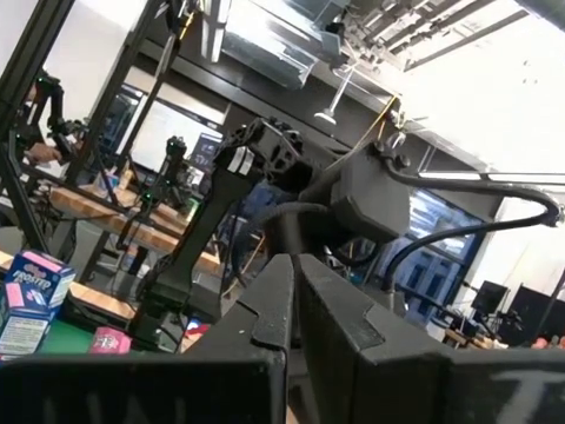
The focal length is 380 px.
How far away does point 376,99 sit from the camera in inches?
182.73

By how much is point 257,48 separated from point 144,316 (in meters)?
4.09

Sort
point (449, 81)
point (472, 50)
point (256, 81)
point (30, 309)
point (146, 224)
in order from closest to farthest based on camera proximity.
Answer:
point (30, 309)
point (146, 224)
point (472, 50)
point (449, 81)
point (256, 81)

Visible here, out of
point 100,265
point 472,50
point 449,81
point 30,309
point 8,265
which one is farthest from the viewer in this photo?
point 449,81

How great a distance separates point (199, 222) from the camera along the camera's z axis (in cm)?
62.3

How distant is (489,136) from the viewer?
167.98 inches

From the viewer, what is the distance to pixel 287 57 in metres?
4.19

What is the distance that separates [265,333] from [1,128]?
0.71m

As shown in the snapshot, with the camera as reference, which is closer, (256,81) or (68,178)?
(68,178)

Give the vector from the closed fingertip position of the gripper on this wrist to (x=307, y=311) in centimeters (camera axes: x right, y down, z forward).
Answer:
(0.1, 0.5, -1.9)

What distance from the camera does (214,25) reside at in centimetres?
402.1

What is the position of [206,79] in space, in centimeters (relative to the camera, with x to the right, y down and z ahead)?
(-89.0, -154.7, 442.5)

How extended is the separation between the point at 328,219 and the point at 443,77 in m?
4.06

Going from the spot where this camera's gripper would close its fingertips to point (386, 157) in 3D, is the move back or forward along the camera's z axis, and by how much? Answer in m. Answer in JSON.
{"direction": "forward", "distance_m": 0.173}

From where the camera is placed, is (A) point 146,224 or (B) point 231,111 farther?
(B) point 231,111

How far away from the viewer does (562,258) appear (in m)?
4.26

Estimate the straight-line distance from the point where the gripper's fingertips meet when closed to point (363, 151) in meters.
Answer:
0.18

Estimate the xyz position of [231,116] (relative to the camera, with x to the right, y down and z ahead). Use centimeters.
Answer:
(-61.9, -115.2, 457.1)

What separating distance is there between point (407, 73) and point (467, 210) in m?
2.00

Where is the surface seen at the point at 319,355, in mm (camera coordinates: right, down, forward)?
(8, 30, 82)

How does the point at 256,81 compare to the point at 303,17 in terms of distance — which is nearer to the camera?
the point at 303,17

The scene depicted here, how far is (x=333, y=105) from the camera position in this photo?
15.457ft

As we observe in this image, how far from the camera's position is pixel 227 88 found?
448.7cm

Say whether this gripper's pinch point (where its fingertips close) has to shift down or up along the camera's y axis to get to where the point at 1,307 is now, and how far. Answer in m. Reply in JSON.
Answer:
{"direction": "down", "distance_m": 0.086}

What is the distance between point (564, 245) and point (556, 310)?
0.92m

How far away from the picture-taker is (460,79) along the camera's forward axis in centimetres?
372.2

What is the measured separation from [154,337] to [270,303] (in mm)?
695
